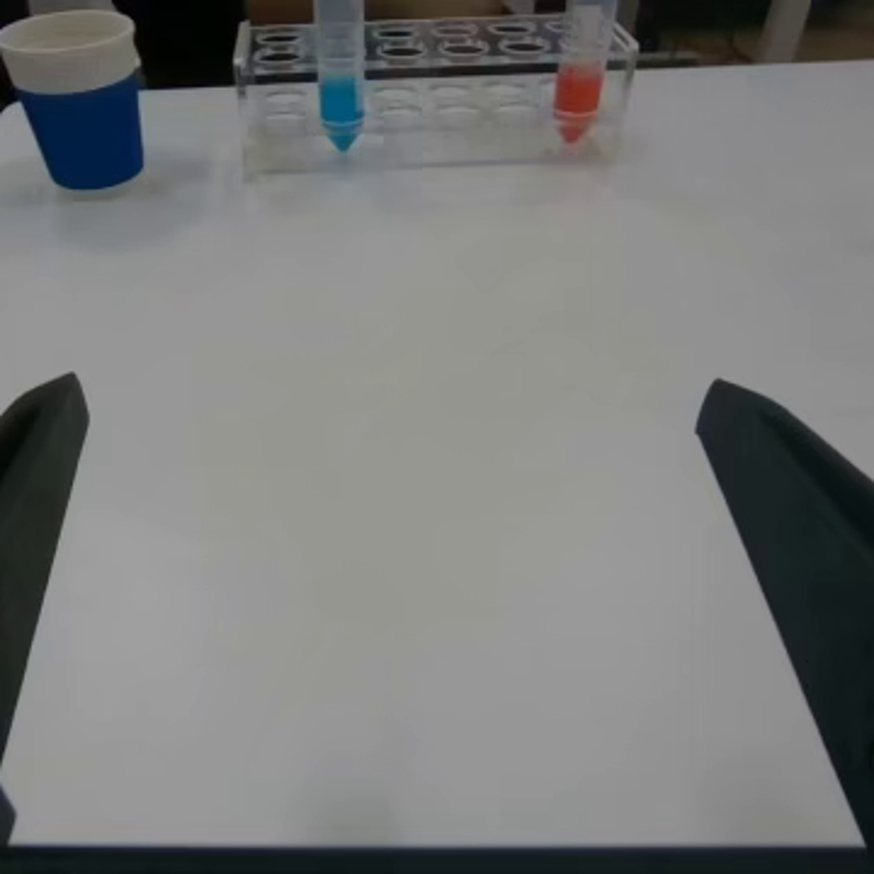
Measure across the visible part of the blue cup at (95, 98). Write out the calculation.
Physical size ≈ 6.2 cm
Edge pixels: (25, 109), (136, 92)
Size in the image = sqrt((136 - 25)^2 + (109 - 92)^2) = 112 px
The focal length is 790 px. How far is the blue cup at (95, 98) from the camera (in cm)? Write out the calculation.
Distance from the camera = focal length * physical size / size in the image = 790 * 6.2 / 112 = 43.7 cm
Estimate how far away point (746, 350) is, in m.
0.35
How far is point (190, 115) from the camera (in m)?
0.57
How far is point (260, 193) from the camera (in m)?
0.48
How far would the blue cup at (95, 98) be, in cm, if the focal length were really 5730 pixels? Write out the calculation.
Distance from the camera = focal length * physical size / size in the image = 5730 * 6.2 / 112 = 317.2 cm
